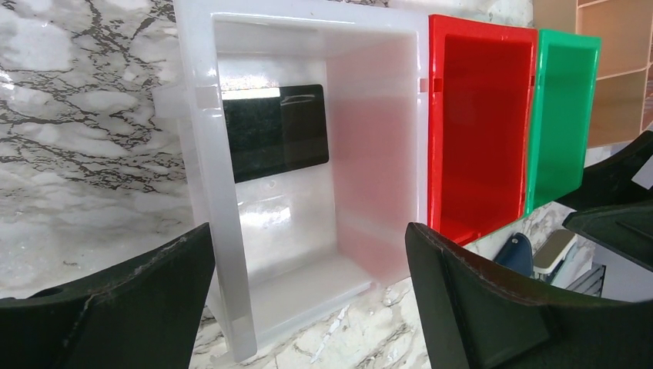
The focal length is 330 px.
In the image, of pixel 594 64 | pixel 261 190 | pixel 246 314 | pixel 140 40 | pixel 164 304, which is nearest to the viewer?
pixel 164 304

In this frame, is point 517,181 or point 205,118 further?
point 517,181

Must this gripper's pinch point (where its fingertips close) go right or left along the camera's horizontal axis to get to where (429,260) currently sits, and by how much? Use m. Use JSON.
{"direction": "right", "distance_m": 0.042}

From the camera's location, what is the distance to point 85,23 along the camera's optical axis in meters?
0.150

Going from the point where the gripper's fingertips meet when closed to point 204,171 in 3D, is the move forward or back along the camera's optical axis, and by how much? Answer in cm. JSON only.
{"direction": "back", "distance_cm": 3.2}

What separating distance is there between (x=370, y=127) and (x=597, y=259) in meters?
0.752

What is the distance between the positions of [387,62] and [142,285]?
0.157m

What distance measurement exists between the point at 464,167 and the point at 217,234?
235 mm

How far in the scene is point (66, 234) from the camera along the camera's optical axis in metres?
0.159

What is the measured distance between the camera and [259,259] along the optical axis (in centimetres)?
22.0

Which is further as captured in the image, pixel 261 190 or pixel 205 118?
pixel 261 190

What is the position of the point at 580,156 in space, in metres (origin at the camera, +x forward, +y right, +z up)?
(0.321, 0.244, 0.031)

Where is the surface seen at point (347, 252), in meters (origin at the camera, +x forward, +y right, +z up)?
(0.254, 0.014, -0.049)

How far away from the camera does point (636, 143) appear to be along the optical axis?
0.337 metres

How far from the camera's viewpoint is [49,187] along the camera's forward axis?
15.2 centimetres

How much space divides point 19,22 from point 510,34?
0.256m

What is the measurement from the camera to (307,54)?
0.669 feet

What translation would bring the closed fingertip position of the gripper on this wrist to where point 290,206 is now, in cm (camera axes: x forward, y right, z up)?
(7.9, -1.9, 0.7)

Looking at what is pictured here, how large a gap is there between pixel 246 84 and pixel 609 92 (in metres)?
0.418

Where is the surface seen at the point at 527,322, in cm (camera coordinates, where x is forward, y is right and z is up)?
(6.2, 3.7, -2.5)

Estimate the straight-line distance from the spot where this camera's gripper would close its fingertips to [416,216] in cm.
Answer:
7.2

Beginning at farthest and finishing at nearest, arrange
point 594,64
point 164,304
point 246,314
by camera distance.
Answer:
point 594,64 > point 246,314 > point 164,304

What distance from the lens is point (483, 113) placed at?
26.7 centimetres

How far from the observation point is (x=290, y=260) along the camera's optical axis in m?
0.236

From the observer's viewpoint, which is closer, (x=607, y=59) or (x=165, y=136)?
(x=165, y=136)

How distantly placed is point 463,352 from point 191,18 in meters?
0.129

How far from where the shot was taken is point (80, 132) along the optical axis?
155mm
